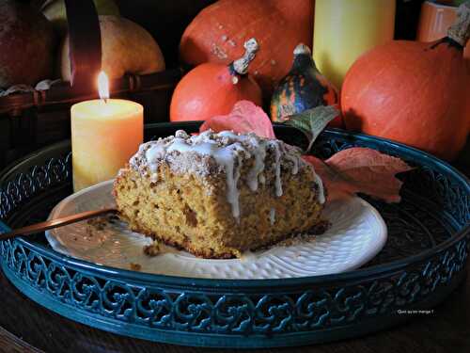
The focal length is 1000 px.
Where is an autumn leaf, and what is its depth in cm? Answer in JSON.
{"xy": [360, 173], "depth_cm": 64.1}
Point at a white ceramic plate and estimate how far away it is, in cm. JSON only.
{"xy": [272, 263], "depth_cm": 55.3}
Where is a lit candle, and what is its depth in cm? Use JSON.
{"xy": [103, 136], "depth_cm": 64.7}
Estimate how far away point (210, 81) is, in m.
0.761
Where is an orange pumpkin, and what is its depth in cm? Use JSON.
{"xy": [215, 88], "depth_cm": 75.6}
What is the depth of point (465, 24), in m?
0.707
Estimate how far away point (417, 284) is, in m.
0.520
